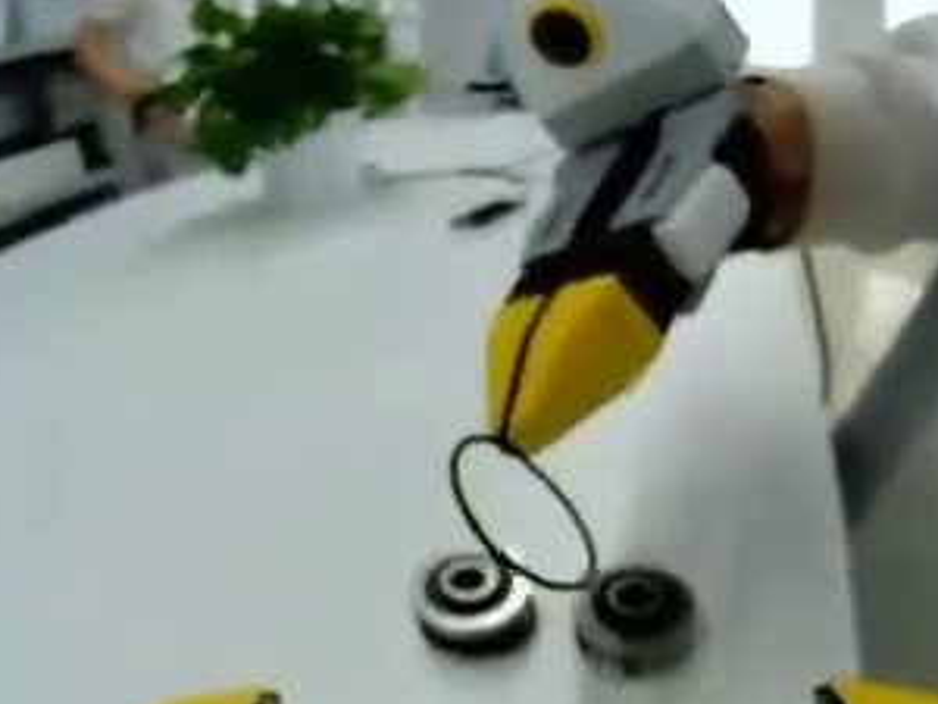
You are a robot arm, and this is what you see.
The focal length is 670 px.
Operator: The gripper's maximum opening is 1 in. Is the small metal wheel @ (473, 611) narrow enough to go between the fingers?
Robot: no
Operator: Looking at this image, is the green plant placed to the right or the left of the small metal wheel?
Robot: left
Operator: If a person carried the green plant to the small metal wheel, would they be moving it farther from the camera or closer to the camera?
Robot: closer
Operator: can you tell me if the green plant is down or up from the small metal wheel in the picture?
Robot: up
